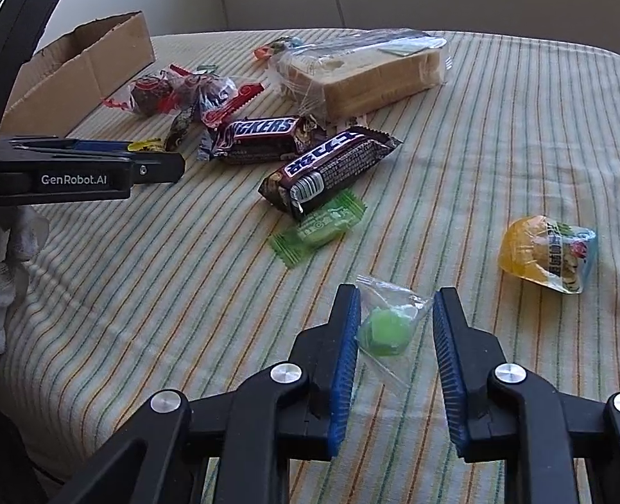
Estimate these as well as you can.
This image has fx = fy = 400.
<question>Which is nearer to us in this shot, point column 361, row 108 or point column 579, row 230? Tell me briefly.</question>
<answer>It looks like point column 579, row 230 is nearer.</answer>
<question>Range to point column 412, row 458? Tell me briefly.</question>
<answer>It's 12.0 cm away.</answer>
<question>Are the camera and point column 581, row 252 less than 9.8 cm apart? Return a boolean.</question>
<answer>False</answer>
